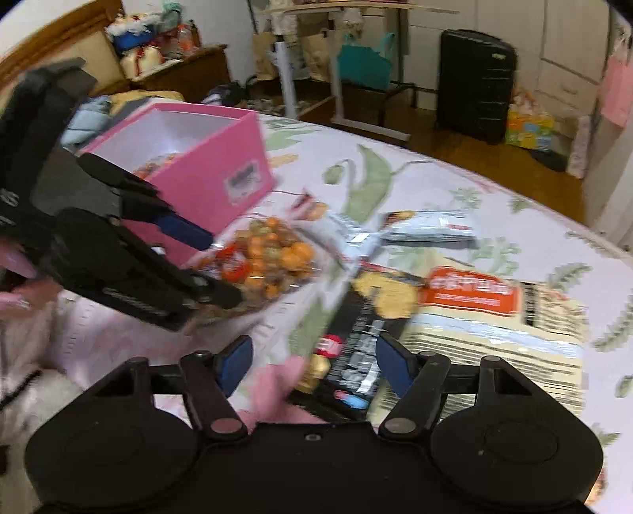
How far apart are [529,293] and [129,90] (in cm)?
155.7

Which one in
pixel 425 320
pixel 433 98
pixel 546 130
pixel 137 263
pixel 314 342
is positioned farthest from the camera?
pixel 433 98

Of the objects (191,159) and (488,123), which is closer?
(191,159)

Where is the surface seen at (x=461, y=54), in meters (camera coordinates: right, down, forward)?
(0.658, -0.965, 0.901)

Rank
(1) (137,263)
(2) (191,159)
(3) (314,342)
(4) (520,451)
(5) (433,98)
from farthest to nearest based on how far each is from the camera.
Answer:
(5) (433,98) > (2) (191,159) > (3) (314,342) > (1) (137,263) > (4) (520,451)

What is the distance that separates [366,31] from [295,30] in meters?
0.507

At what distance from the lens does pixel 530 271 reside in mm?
236

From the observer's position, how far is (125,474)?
0.117 feet

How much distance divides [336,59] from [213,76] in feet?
1.902

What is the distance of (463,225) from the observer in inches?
10.03

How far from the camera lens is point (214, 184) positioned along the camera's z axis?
29.1 cm

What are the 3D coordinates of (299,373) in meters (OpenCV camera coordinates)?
(-0.010, 0.074, 0.212)

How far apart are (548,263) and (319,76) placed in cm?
153.5

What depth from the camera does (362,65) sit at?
3.792ft

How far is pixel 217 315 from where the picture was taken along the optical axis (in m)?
0.252

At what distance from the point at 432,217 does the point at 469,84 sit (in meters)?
1.251

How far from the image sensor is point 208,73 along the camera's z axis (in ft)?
3.571

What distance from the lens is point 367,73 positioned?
1197 millimetres

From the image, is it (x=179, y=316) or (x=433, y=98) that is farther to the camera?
(x=433, y=98)

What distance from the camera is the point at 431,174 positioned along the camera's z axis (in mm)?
355

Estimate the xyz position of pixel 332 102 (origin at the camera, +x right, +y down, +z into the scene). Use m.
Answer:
(0.095, -0.797, 1.204)

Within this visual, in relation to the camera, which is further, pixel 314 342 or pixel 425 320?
pixel 314 342

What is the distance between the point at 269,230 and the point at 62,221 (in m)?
0.205
